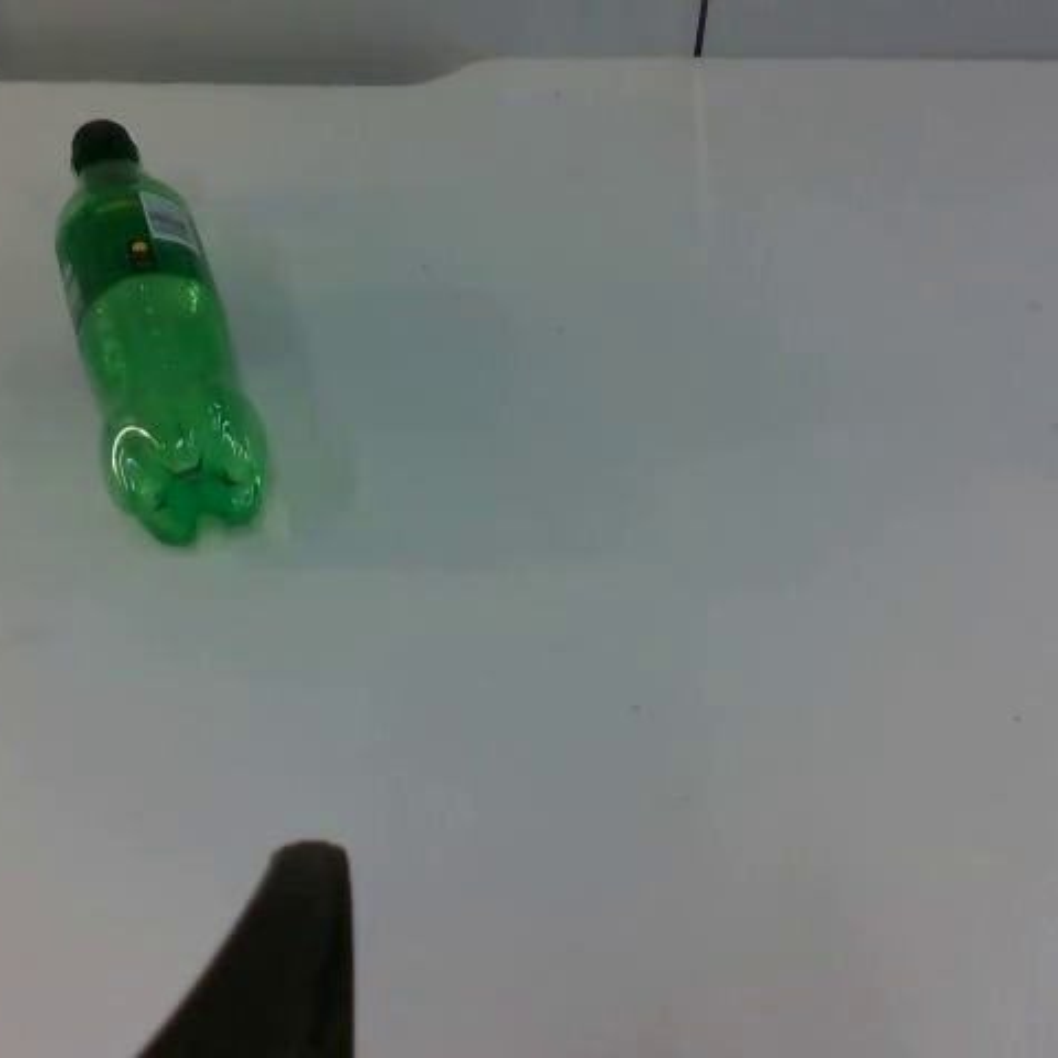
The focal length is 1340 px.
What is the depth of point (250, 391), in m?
0.571
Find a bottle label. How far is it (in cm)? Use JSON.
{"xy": [142, 232], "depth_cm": 52.9}
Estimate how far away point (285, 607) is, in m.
0.496
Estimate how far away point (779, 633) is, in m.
0.480
